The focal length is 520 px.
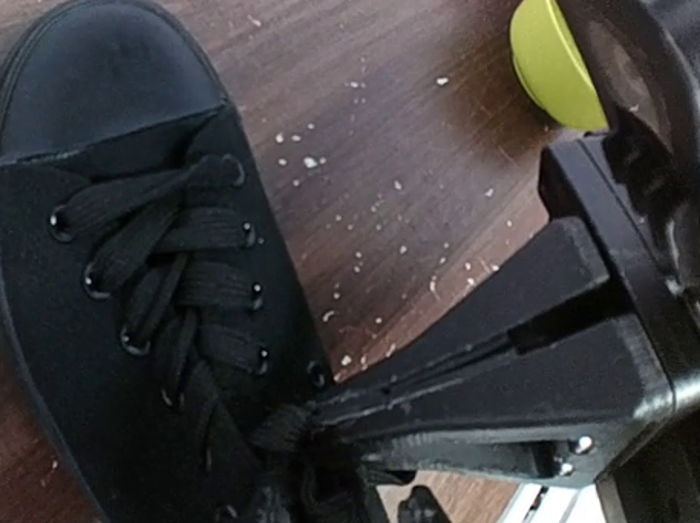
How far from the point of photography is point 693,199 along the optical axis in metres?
0.046

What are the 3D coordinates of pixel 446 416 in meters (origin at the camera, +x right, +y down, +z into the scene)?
(0.019, 0.030, 0.097)

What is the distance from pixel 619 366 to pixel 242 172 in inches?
3.98

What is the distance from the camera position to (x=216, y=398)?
10.4 centimetres

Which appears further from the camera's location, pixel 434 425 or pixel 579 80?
pixel 579 80

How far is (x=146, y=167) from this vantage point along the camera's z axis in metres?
0.121

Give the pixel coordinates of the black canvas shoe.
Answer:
(43, 318)

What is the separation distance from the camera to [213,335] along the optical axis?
111 millimetres

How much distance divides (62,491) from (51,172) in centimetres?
9.3

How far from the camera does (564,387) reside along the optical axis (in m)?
0.088

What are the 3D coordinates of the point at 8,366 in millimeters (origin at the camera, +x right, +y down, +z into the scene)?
(-99, 32, 126)

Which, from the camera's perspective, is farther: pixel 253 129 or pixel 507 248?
pixel 507 248

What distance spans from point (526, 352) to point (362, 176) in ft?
0.420

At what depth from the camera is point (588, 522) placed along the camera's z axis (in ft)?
0.850

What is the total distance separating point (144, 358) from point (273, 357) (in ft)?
0.104

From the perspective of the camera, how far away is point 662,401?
0.078 m

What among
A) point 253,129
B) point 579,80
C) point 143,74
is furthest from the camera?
point 579,80

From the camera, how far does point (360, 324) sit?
0.655 feet

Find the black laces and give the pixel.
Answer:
[166,265]
